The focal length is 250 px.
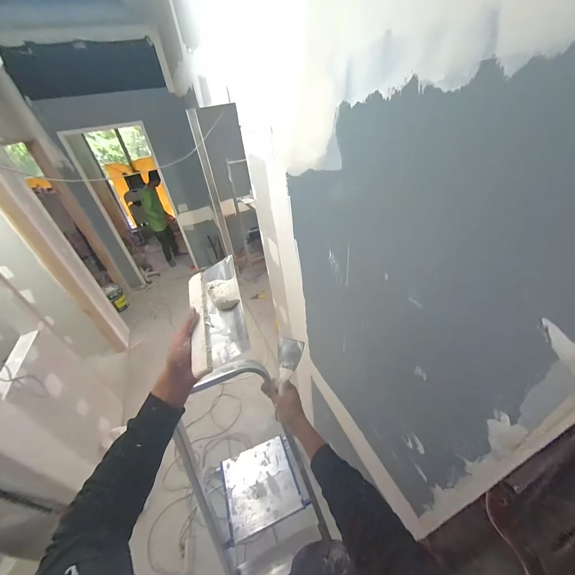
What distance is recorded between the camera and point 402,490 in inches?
31.91

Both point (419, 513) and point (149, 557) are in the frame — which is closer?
point (419, 513)

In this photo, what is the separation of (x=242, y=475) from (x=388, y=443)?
0.497m

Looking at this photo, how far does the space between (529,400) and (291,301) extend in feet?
3.464

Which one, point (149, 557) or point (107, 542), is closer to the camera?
point (107, 542)

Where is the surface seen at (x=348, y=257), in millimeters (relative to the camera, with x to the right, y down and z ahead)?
(160, -79, 662)

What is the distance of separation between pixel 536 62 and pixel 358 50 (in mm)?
273

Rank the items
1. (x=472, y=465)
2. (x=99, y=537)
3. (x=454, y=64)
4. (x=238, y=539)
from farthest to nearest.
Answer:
(x=238, y=539)
(x=472, y=465)
(x=99, y=537)
(x=454, y=64)

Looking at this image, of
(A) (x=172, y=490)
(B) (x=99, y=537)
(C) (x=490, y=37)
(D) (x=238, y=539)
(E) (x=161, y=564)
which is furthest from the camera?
(A) (x=172, y=490)

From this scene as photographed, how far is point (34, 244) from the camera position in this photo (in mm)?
1849

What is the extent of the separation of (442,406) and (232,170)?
253.0 cm

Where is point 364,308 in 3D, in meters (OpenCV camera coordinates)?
(0.208, 0.057, 0.679)

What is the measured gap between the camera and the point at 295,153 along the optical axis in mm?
727

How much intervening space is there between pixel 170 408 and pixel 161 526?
5.526 feet

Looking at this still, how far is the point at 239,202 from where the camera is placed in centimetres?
265.8

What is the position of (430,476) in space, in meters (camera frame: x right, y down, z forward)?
(0.373, 0.495, 0.654)

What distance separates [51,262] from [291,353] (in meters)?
2.313

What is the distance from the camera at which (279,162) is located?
2.767ft

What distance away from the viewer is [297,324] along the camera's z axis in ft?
4.641

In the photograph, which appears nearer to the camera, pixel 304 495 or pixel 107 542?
pixel 107 542

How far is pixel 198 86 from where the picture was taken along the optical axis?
1.547 m

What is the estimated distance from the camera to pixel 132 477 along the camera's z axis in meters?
0.381

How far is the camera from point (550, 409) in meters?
0.335
